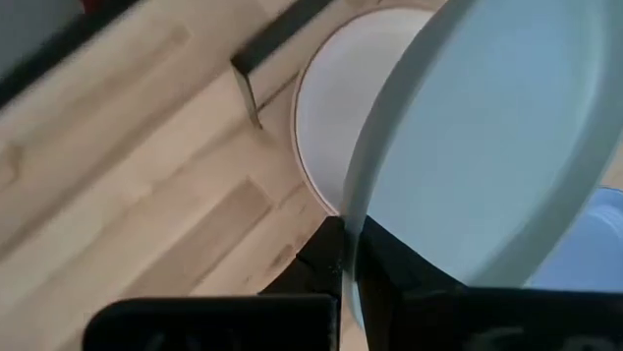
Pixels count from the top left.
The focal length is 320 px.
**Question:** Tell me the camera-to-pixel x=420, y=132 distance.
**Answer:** 5 in

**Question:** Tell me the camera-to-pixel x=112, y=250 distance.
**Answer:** 12 in

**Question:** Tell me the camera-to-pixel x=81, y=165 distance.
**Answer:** 12 in

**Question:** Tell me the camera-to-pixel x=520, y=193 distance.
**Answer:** 7 in

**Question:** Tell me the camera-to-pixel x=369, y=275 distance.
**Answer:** 3 in

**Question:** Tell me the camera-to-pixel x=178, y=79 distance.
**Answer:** 12 in

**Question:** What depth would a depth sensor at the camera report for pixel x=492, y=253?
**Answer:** 7 in

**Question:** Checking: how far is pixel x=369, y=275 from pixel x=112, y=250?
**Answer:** 12 in

